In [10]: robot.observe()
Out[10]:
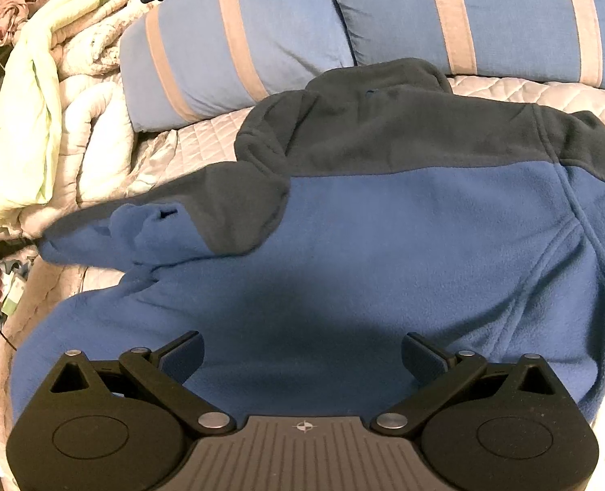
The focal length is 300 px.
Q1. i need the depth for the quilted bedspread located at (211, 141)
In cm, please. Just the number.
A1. 60.0

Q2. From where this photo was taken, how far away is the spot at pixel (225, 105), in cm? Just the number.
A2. 60.2

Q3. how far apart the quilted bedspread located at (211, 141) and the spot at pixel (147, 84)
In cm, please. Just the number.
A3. 24.7

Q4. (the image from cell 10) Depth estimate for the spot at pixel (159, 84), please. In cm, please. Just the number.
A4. 58.0

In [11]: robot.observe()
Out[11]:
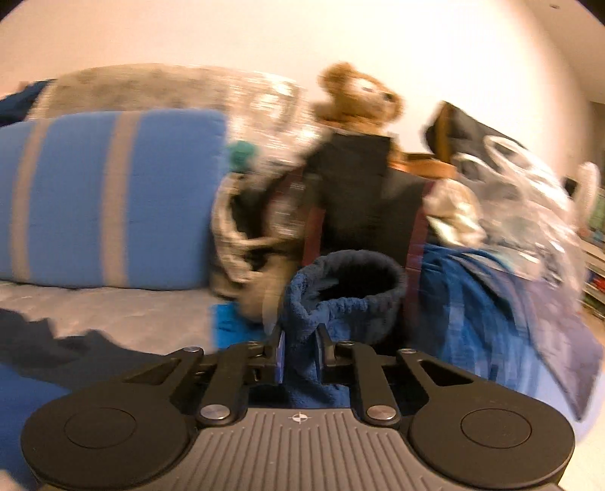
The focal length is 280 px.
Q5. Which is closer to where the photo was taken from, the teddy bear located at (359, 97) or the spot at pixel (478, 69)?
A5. teddy bear located at (359, 97)

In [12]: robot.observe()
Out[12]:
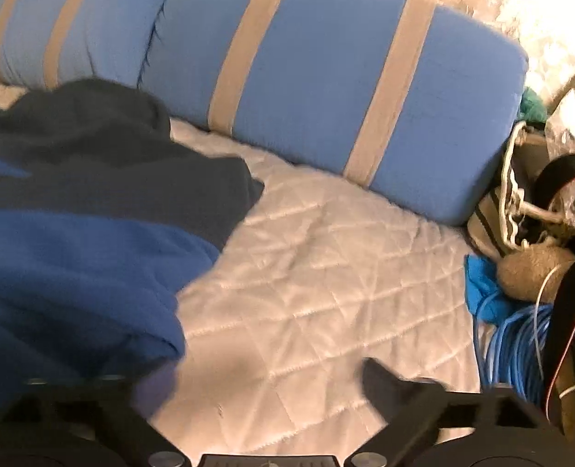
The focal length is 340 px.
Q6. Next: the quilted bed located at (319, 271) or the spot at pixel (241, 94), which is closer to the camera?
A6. quilted bed located at (319, 271)

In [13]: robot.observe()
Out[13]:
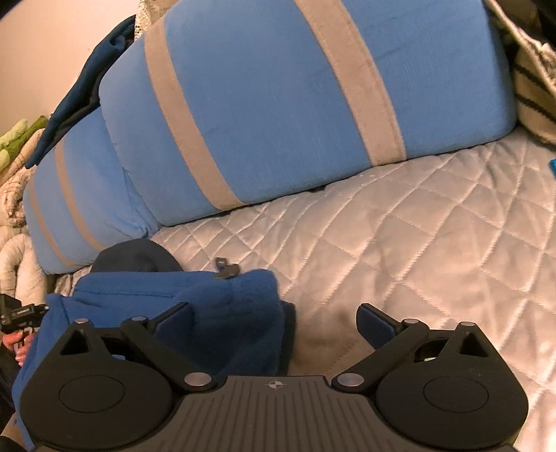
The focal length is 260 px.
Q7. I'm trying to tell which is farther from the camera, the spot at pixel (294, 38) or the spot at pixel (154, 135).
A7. spot at pixel (154, 135)

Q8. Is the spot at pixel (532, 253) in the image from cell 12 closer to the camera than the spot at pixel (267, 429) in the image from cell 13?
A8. no

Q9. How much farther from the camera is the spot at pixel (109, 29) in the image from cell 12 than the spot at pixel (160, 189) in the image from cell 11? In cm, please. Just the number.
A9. 6.3

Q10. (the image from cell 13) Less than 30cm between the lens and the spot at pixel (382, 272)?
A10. yes

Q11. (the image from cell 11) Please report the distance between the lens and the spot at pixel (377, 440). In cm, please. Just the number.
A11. 4.9

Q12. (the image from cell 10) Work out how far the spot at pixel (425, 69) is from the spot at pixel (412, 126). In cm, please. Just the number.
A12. 12.1

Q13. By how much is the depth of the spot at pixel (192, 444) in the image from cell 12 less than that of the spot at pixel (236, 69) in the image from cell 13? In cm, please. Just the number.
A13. 7.0

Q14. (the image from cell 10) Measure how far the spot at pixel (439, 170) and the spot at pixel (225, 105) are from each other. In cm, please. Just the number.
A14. 51.5

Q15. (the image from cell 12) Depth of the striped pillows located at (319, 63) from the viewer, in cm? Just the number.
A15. 44.9

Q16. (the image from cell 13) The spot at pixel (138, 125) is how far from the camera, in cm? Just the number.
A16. 32.7

